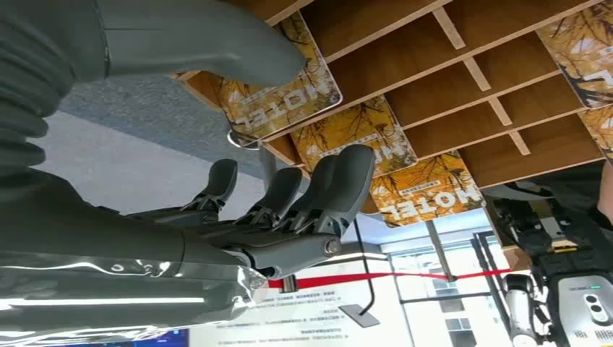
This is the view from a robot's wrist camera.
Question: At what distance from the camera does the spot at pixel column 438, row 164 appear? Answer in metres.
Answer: Estimated at 0.247 m.

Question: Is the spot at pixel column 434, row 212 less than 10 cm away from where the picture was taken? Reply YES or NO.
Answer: NO

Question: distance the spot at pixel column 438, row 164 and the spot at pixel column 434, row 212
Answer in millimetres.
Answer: It's about 38 mm.

